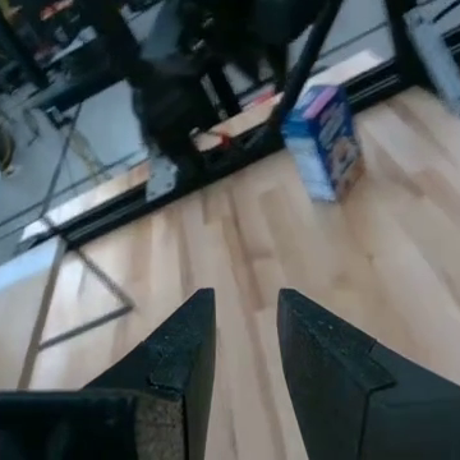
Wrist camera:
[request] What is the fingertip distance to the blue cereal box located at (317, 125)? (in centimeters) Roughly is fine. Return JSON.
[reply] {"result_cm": 38}
